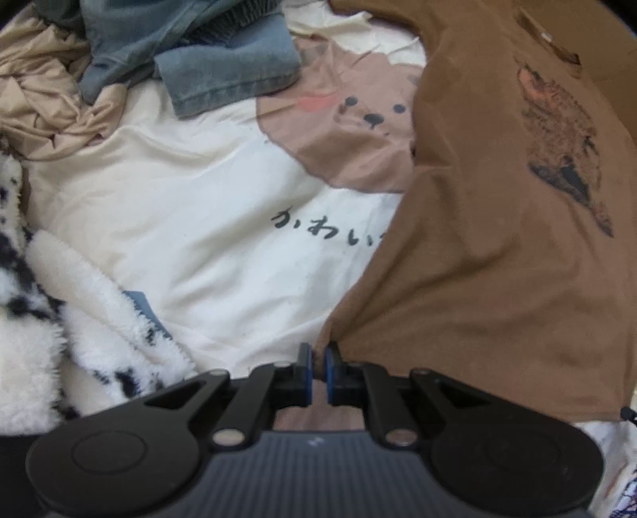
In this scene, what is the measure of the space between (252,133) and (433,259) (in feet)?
0.522

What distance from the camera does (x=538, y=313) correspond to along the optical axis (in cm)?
17.5

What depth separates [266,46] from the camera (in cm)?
18.5

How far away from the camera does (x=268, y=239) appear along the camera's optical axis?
199 millimetres

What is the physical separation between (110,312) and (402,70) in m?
0.332

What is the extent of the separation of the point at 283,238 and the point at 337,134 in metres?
0.088

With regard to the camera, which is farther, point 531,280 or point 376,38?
point 376,38

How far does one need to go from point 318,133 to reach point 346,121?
0.102 ft

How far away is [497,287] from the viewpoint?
0.586 ft

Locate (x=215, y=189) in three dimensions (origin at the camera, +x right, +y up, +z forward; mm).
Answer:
(-69, 58, 189)

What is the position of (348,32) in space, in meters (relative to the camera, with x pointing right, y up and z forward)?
(0.036, 0.258, 0.232)

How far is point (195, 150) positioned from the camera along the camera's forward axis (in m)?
0.194

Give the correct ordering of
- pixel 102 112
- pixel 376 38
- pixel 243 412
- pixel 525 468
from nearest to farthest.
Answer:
pixel 525 468, pixel 243 412, pixel 102 112, pixel 376 38

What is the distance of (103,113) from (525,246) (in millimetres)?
352

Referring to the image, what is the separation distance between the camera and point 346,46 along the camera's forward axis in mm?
232

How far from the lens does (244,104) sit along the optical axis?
0.203 m

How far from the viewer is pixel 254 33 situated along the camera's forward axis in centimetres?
19.2

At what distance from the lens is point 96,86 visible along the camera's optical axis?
16.1cm

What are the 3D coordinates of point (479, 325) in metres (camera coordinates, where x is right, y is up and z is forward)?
(0.113, -0.036, 0.173)

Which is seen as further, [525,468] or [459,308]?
[459,308]

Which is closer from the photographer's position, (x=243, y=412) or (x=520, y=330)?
(x=243, y=412)

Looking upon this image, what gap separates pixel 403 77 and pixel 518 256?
0.200 meters

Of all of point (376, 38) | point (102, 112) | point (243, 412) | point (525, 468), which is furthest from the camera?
point (376, 38)
